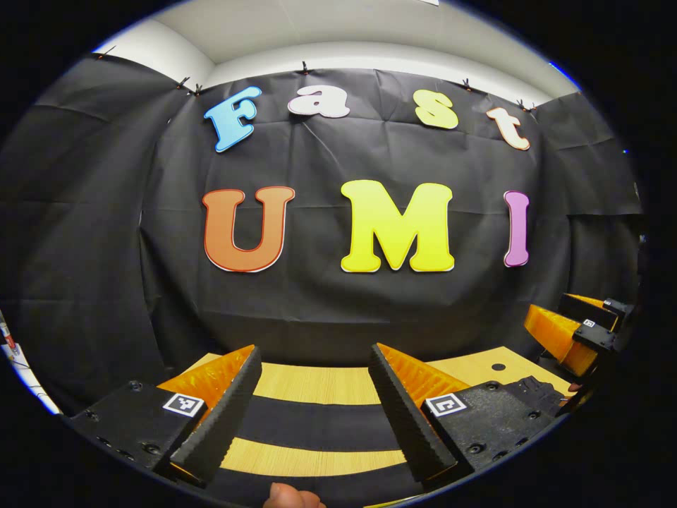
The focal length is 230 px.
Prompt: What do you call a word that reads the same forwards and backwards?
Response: It is called a palindrome.

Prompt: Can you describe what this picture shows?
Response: A fisheye view past two gripper jaws shows a wooden table with dark bands, a black cloth backdrop with colorful letters on it, and another gripper off to the right.

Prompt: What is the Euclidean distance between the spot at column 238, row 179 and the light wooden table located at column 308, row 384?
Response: 69.3 cm

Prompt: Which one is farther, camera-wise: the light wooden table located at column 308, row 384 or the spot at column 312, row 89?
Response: The spot at column 312, row 89

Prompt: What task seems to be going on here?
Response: Possibly a gripper demonstration or test

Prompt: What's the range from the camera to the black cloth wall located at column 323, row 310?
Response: 58.5 cm

